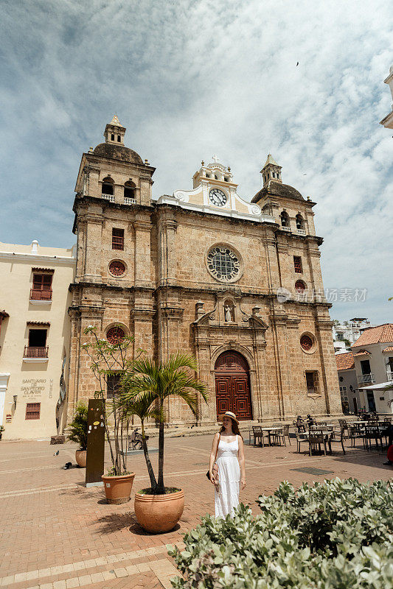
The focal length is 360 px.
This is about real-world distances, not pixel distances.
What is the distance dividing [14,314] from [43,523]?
59.7 ft

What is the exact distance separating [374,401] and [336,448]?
81.9 feet

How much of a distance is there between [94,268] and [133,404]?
16.5 metres

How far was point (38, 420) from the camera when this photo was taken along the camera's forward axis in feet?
69.8

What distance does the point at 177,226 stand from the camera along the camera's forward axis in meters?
25.1

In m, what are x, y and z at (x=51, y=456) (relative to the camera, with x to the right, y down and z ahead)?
(-5.86, 6.59, 14.51)

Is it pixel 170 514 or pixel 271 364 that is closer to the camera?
pixel 170 514

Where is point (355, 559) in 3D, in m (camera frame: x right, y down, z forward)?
(1.13, 1.89, 2.54)

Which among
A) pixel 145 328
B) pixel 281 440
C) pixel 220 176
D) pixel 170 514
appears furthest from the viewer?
pixel 220 176

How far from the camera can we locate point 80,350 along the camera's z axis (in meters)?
20.6

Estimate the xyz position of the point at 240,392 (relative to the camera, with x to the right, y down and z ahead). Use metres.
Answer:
(2.92, 6.56, 24.00)

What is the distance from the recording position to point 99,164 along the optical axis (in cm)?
2488

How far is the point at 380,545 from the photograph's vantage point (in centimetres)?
284

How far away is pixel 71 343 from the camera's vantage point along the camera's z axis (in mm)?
20953

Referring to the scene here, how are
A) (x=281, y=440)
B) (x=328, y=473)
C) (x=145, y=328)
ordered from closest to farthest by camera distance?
1. (x=328, y=473)
2. (x=281, y=440)
3. (x=145, y=328)

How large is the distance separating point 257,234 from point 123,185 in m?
10.8

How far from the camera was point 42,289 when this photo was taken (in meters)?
23.4

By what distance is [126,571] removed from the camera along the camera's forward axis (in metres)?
4.77

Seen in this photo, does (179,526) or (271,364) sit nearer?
(179,526)

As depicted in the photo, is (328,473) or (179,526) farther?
(328,473)

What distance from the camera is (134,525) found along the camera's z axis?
6465 millimetres

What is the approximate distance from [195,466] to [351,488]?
8.06 meters

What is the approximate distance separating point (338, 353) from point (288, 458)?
41.7 metres
